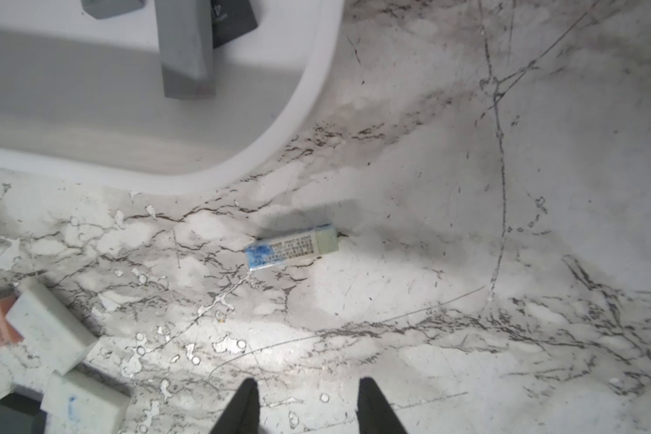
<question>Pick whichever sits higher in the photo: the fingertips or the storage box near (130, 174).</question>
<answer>the storage box near (130, 174)</answer>
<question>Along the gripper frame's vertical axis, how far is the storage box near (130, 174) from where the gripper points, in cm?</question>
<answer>6.4 cm up</answer>
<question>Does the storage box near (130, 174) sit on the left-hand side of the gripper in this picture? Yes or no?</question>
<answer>yes</answer>
